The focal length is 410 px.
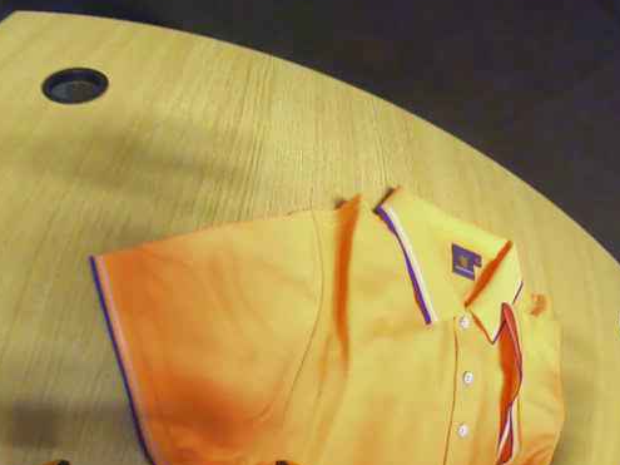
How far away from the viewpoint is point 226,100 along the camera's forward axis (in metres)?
0.33

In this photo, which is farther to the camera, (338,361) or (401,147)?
(401,147)

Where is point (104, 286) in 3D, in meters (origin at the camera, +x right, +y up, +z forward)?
(-0.115, -0.033, 0.202)

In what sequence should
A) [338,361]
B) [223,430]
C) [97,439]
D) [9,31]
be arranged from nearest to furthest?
[97,439] < [223,430] < [338,361] < [9,31]

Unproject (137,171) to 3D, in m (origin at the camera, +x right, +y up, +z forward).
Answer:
(-0.113, 0.051, 0.252)

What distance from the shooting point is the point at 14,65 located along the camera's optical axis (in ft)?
0.85

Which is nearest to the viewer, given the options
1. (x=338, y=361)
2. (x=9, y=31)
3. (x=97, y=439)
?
(x=97, y=439)

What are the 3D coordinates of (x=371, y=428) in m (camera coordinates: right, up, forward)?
(0.046, -0.131, 0.221)

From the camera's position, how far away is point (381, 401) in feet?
0.76

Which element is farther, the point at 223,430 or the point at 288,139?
the point at 288,139

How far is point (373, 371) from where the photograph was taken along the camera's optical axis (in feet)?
0.79

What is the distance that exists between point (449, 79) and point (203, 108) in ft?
0.88

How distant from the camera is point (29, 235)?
7.70 inches

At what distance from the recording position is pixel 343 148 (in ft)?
1.17

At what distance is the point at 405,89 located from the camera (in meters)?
0.42

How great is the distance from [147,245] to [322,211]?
0.13m

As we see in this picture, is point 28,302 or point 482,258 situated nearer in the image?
point 28,302

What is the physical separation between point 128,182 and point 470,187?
354 mm

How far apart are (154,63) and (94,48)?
63mm

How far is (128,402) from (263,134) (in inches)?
9.76

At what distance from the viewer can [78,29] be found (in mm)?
316

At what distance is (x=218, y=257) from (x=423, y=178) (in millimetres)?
240

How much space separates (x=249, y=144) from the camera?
30.8 cm
